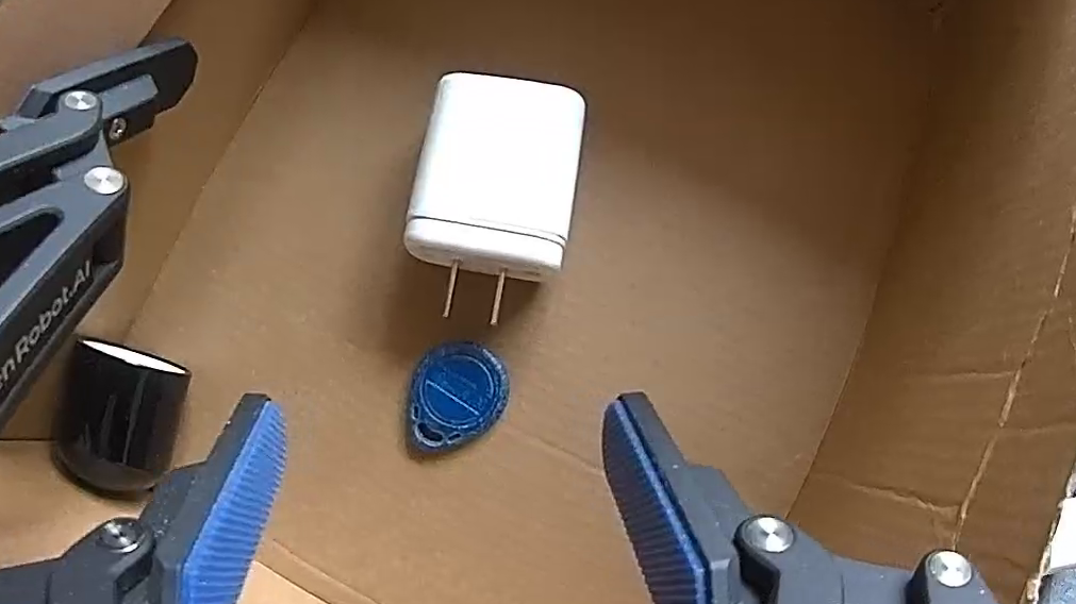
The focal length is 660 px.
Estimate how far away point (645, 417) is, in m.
0.103
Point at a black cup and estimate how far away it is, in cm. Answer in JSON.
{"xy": [119, 418], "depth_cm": 16.4}
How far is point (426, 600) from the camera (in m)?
0.171
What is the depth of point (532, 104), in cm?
17.3
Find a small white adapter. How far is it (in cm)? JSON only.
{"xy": [498, 164], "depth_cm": 17.0}
